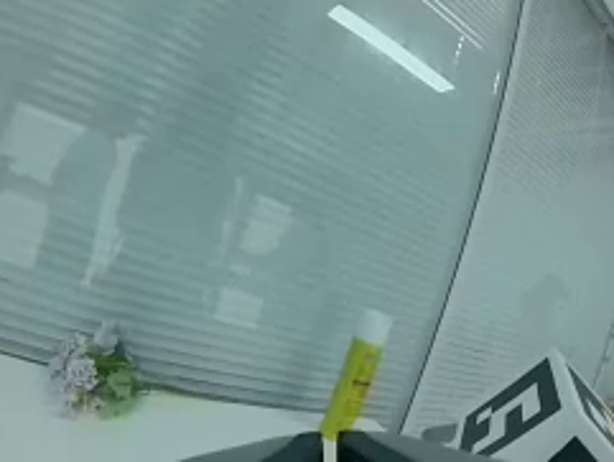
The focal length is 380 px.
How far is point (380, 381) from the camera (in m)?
0.824
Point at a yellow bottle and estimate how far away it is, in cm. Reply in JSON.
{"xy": [360, 368], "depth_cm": 64.0}
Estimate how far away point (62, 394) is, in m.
0.437
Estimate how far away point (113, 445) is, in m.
0.402
